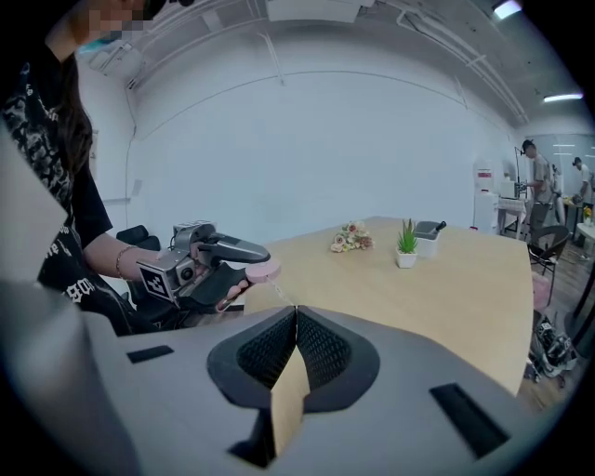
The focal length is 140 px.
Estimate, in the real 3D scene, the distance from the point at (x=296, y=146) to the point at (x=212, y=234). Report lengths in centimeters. 105.9cm.
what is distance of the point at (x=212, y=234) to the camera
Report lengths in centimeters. 21.7cm.
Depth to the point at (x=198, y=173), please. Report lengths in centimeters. 101.7cm.
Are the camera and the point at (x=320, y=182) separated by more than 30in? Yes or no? Yes.
